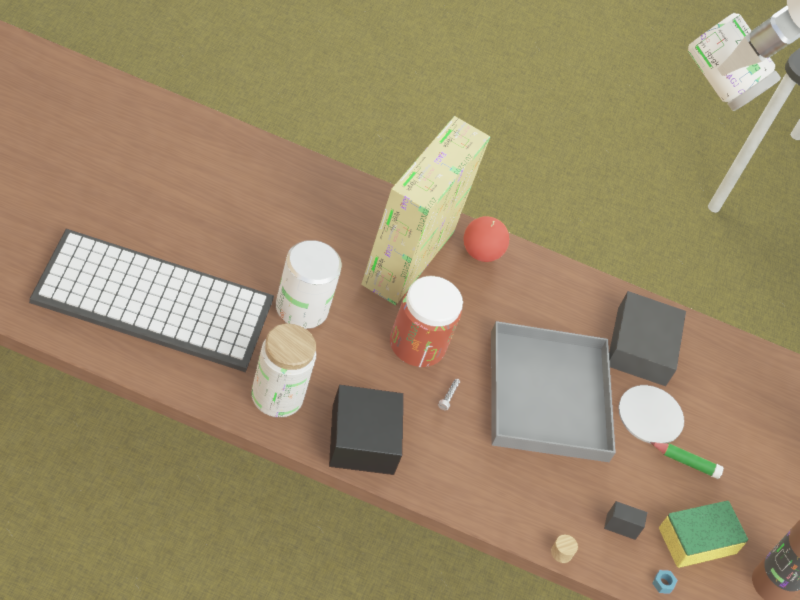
From the viewpoint of this photo, the tray at (551, 392) is 1.98 m away.
The range from the camera to the coaster at (651, 414) is 1.99 m.
Between the jar at (284, 370) and the spot at (421, 578), the lens is nearest to the jar at (284, 370).
From the camera's viewpoint, the farther of the spot at (12, 517) and the can at (308, 283) is the spot at (12, 517).
Along the camera's viewing axis, the spot at (112, 518) is 2.52 m out.
